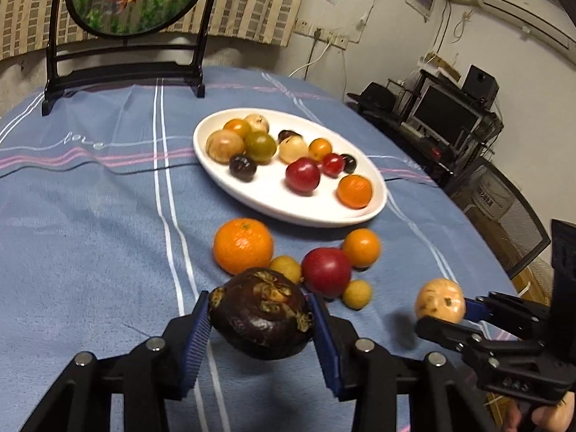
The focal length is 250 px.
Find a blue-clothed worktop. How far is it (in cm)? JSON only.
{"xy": [54, 259], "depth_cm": 15.6}
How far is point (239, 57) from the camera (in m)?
1.002
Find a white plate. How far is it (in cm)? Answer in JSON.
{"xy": [377, 207], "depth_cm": 26.4}
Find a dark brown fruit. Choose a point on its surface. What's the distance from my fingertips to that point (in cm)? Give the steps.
Where the fingertips would meet: at (258, 298), depth ≈ 13.1 cm
Dark brown fruit: at (260, 314), depth ≈ 9.7 cm
Ahead = object depth - fingertip depth = 9.7 - 13.1 = -3.4 cm
Right of the fingertips ≈ 0.1 cm
Down from the fingertips ≈ -0.2 cm
Distance = √(ahead² + right² + down²) = √((-3.4)² + 0.1² + (-0.2)²) = 3.4 cm
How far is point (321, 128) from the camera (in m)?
0.386
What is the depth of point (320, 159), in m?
0.337
